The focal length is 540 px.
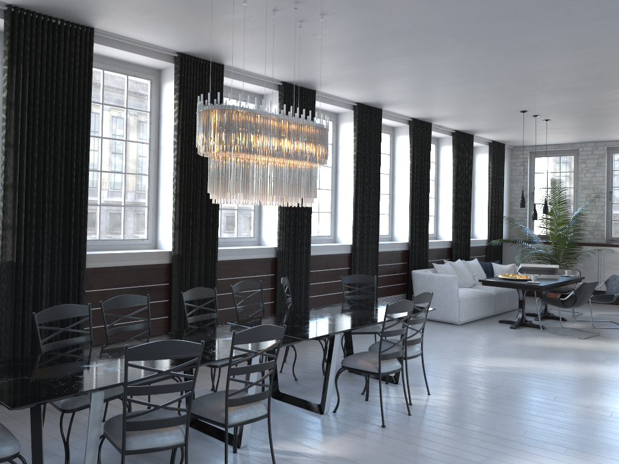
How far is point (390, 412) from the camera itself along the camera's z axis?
4.41m

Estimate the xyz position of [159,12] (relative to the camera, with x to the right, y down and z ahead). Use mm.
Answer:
(-1267, -1679, 4536)

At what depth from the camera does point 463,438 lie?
154 inches

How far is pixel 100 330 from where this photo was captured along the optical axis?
510 cm

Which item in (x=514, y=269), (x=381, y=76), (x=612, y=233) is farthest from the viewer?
(x=612, y=233)

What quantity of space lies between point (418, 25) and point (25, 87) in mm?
3416

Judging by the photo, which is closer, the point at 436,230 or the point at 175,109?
the point at 175,109

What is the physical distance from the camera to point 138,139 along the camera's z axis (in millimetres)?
5782

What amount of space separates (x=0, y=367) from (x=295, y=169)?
94.8 inches

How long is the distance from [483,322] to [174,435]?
6.57 metres

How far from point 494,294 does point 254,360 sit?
6436 millimetres

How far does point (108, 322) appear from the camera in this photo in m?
5.16

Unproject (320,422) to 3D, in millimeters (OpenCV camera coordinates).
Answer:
(87, 1651, 4168)

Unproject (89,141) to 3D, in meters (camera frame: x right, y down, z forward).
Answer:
(-2.03, -0.63, 4.93)

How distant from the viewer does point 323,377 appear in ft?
17.6

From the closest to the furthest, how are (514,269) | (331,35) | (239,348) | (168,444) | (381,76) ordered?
(168,444) → (239,348) → (331,35) → (381,76) → (514,269)

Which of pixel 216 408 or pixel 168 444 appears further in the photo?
pixel 216 408

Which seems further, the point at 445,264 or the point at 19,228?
the point at 445,264

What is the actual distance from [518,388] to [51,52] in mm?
5281

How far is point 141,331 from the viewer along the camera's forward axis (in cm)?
542

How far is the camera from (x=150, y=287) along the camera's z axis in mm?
5493

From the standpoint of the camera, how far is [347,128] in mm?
8075

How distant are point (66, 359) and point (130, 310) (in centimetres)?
209
